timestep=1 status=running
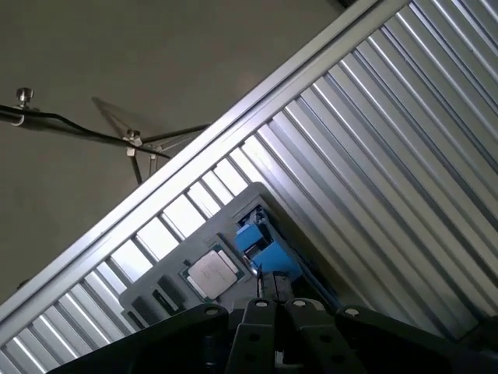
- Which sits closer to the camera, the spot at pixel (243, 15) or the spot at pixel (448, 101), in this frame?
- The spot at pixel (448, 101)
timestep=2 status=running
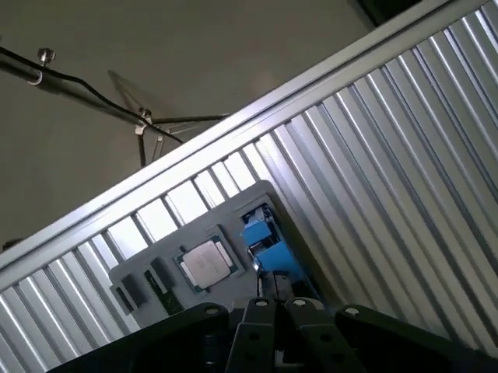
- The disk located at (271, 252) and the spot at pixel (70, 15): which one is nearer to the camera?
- The disk located at (271, 252)
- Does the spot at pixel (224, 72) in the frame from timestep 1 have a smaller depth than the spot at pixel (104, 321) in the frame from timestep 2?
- Nope
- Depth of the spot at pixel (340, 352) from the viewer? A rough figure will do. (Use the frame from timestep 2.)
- Around 9 centimetres
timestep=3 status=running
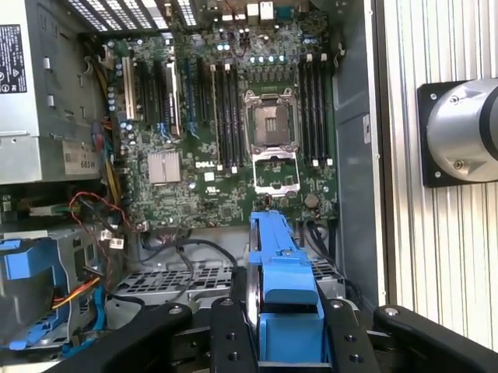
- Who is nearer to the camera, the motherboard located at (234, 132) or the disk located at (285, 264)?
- The disk
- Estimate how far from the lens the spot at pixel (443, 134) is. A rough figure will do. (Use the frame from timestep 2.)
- Around 35 centimetres
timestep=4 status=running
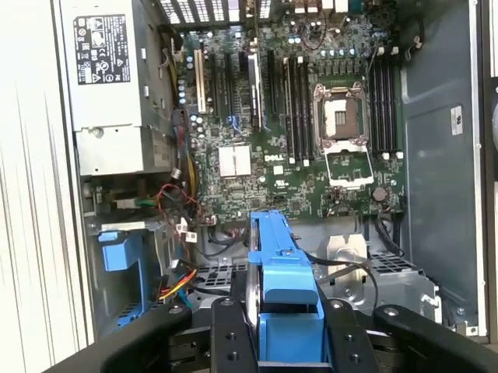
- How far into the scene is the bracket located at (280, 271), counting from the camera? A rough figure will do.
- Around 10 centimetres
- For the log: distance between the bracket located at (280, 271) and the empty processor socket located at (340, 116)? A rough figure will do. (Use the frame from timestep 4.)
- Around 38 centimetres
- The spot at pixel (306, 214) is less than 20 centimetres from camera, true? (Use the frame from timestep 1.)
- Nope
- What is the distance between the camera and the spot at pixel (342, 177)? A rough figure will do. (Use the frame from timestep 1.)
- Around 35 centimetres
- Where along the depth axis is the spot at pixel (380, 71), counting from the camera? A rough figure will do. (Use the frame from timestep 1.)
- Around 35 centimetres
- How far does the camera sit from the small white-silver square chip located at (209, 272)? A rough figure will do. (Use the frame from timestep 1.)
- Around 33 centimetres
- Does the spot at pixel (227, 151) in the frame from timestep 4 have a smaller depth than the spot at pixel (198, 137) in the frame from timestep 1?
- Nope
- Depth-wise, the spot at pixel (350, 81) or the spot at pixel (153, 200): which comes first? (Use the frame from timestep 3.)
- The spot at pixel (350, 81)
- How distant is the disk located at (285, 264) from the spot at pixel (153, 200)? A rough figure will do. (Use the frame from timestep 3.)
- Around 37 centimetres
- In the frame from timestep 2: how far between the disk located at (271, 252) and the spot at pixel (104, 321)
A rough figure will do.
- Around 26 centimetres
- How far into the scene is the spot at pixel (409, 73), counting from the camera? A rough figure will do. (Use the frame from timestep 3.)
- Around 47 centimetres
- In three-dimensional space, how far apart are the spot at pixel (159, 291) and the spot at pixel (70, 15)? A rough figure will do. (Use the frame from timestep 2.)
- Around 127 centimetres
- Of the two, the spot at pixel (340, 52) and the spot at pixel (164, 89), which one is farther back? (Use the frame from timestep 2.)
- The spot at pixel (164, 89)
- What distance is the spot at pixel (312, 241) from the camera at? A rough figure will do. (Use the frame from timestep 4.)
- Around 46 centimetres
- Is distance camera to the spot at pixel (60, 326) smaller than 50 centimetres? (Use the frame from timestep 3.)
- Yep
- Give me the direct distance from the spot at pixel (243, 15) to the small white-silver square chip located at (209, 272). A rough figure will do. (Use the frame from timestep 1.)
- Around 106 centimetres
